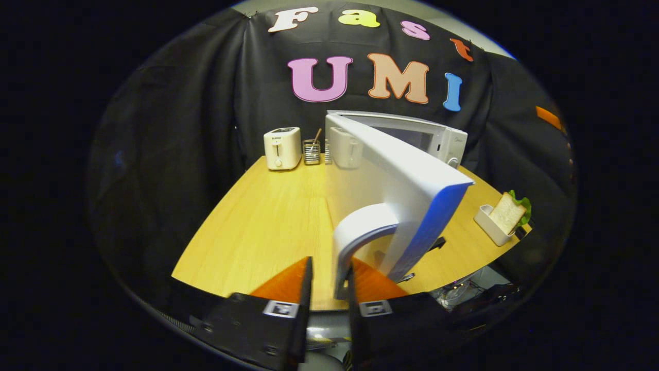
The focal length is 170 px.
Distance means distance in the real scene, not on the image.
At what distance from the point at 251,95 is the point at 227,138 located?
26.7 centimetres

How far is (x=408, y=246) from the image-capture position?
0.083 meters

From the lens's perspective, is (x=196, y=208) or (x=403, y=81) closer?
(x=196, y=208)

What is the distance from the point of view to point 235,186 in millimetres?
478

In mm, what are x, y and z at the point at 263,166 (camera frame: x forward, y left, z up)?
(634, 272, 101)

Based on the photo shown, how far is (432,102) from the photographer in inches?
25.07

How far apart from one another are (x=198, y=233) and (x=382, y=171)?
408 millimetres

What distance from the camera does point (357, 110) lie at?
0.695 m

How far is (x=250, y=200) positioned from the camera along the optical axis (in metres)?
0.417

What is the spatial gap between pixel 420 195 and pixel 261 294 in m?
0.111

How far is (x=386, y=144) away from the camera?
0.118 meters

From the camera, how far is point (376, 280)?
9.5 cm

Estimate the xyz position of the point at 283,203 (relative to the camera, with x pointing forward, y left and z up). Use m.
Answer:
(0.410, 0.118, -0.045)

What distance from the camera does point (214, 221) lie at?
1.070ft

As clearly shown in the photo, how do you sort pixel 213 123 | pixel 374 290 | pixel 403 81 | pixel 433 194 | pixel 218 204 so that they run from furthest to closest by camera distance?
pixel 403 81
pixel 213 123
pixel 218 204
pixel 374 290
pixel 433 194

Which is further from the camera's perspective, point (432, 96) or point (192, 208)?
point (432, 96)

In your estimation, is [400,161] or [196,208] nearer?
[400,161]

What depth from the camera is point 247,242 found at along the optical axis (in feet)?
0.927

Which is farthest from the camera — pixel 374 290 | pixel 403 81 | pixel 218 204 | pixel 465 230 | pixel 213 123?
pixel 403 81

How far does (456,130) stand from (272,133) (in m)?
0.610

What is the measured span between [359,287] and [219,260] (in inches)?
11.05

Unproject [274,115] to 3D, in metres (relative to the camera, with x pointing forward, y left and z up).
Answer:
(0.691, 0.269, 0.398)

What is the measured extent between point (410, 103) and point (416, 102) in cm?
3.6
